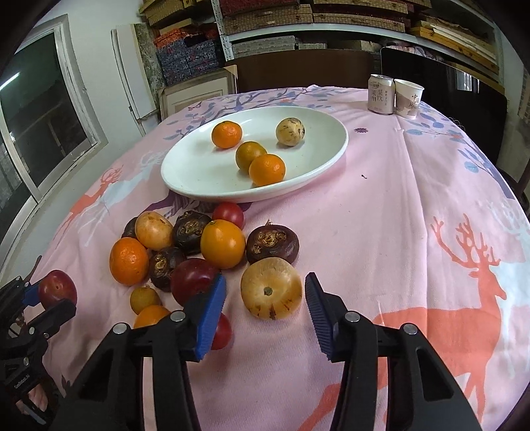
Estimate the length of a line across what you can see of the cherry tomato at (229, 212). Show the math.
Physical size: about 2.7 cm
Edge pixels: (215, 208), (243, 217)
Apparent size = sqrt((243 - 215)^2 + (217 - 208)^2) = 29 px
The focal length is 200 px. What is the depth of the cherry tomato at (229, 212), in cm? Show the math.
Depth = focal length * physical size / apparent size = 200 * 2.7 / 29 = 18.6 cm
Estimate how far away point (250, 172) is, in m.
0.204
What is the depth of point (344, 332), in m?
0.070
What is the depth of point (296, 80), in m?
0.959
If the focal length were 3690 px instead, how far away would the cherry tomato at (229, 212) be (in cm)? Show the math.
Depth = focal length * physical size / apparent size = 3690 * 2.7 / 29 = 343.6 cm
